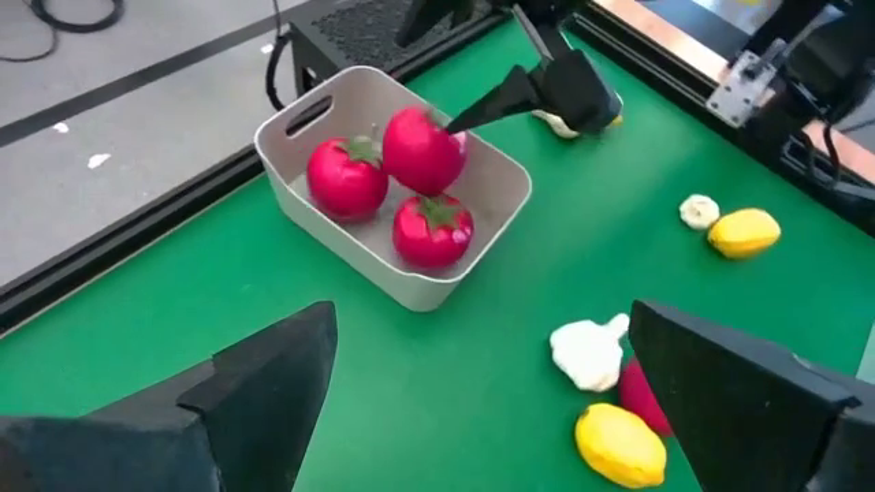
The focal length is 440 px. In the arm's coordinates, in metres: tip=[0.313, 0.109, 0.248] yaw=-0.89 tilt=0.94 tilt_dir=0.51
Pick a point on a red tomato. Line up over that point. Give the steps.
Red tomato: at (432, 231)
Where the gripper would land: (374, 463)
Error right in the picture ≈ 0.025 m
Error up in the picture ≈ 0.158 m
Picture right, in the arm's axes = (cos(yaw), sin(yaw)) = (cos(-0.89), sin(-0.89)) = (0.629, -0.777)
Picture up, in the arm's axes = (-sin(yaw), cos(yaw)) = (0.777, 0.629)
Move = error right × picture right + error up × picture up = 0.025 × (0.629, -0.777) + 0.158 × (0.777, 0.629) = (0.138, 0.080) m
New position = tip + move = (0.313, 0.109) + (0.138, 0.080) = (0.451, 0.189) m
Distance to move = √(0.138² + 0.080²) = 0.160 m
Already lined up (within 0.02 m)? 0.160 ≥ 0.02, so no
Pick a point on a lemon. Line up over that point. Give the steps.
Lemon: at (621, 448)
Where the gripper would land: (374, 463)
Error right in the picture ≈ 0.170 m
Error up in the picture ≈ 0.009 m
Picture right, in the arm's axes = (cos(yaw), sin(yaw)) = (cos(-0.89), sin(-0.89)) = (0.629, -0.777)
Picture up, in the arm's axes = (-sin(yaw), cos(yaw)) = (0.777, 0.629)
Move = error right × picture right + error up × picture up = 0.170 × (0.629, -0.777) + 0.009 × (0.777, 0.629) = (0.114, -0.126) m
New position = tip + move = (0.313, 0.109) + (0.114, -0.126) = (0.427, -0.017) m
Distance to move = √(0.114² + (-0.126)²) = 0.170 m
Already lined up (within 0.02 m)? 0.170 ≥ 0.02, so no
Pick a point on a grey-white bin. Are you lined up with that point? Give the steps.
Grey-white bin: at (490, 186)
Where the gripper would land: (374, 463)
Error right in the picture ≈ 0.080 m
Error up in the picture ≈ 0.226 m
Picture right, in the arm's axes = (cos(yaw), sin(yaw)) = (cos(-0.89), sin(-0.89)) = (0.629, -0.777)
Picture up, in the arm's axes = (-sin(yaw), cos(yaw)) = (0.777, 0.629)
Move = error right × picture right + error up × picture up = 0.080 × (0.629, -0.777) + 0.226 × (0.777, 0.629) = (0.226, 0.080) m
New position = tip + move = (0.313, 0.109) + (0.226, 0.080) = (0.539, 0.189) m
Distance to move = √(0.226² + 0.080²) = 0.240 m
Lined up (within 0.02 m)? 0.240 ≥ 0.02, so no
